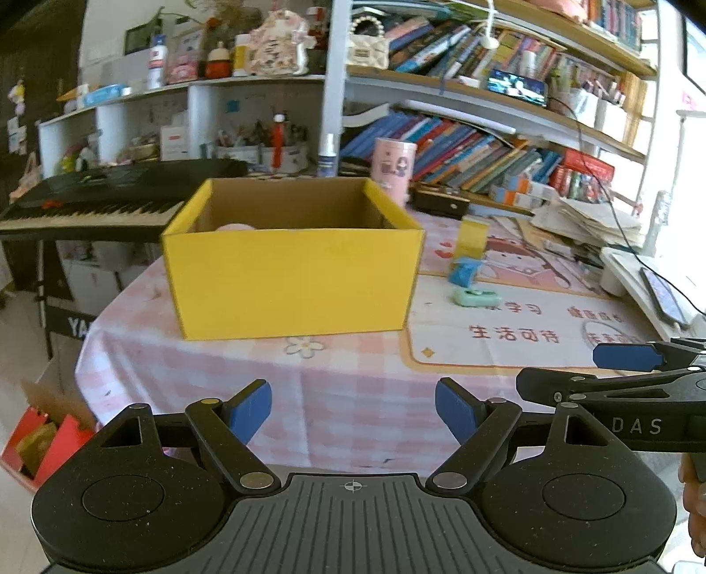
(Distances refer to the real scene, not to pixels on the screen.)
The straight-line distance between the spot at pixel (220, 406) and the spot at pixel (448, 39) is 890mm.
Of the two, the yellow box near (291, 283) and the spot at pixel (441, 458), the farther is the spot at pixel (441, 458).
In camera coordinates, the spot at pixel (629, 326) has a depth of 426mm.
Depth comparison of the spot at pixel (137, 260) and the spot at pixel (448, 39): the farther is the spot at pixel (137, 260).
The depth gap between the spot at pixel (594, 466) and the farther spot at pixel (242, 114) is 886mm.
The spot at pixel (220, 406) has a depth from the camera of 97mm.
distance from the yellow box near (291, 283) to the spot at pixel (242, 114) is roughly 951mm
